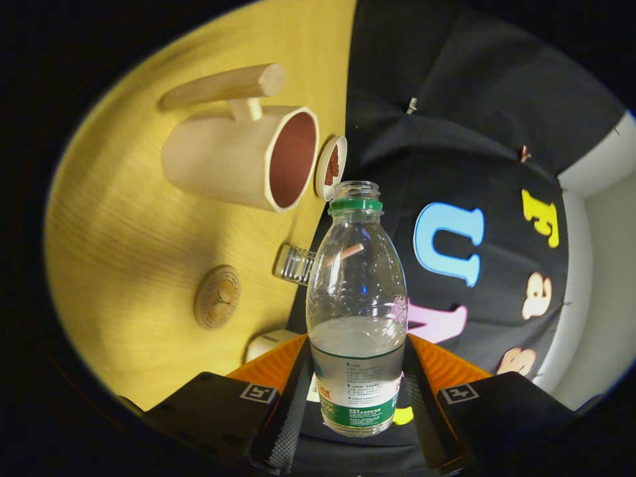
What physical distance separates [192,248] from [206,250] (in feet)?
0.078

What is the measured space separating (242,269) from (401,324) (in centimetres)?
26.2

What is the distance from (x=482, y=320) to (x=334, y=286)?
0.842 meters

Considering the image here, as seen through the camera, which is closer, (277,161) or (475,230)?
(277,161)

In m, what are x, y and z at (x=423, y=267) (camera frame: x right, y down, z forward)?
(0.351, 0.111, 0.660)

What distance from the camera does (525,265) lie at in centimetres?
63.9

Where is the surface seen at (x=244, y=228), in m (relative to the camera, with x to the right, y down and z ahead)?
(-0.106, -0.017, 0.300)

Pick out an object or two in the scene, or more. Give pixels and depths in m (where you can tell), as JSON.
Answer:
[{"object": "bottle", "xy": [356, 311], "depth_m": 0.096}, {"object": "small clear glass cup", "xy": [295, 264]}, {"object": "black booth cloth", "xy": [501, 132], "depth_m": 0.689}, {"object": "yellow table", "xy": [124, 225]}, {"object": "small round dish", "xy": [331, 168]}, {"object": "round wooden coaster", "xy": [217, 297], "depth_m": 0.249}]

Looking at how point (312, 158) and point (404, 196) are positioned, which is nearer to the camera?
point (312, 158)

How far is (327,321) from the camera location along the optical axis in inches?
3.96

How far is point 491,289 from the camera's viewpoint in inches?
24.49

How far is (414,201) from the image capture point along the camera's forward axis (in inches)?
28.96

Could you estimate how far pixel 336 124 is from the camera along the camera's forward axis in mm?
618

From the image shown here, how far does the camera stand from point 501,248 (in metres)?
0.665

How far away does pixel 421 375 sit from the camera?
72 millimetres

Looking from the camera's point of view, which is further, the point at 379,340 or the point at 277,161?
the point at 277,161

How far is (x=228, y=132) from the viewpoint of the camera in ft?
0.369

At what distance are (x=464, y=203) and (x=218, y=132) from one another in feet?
2.951
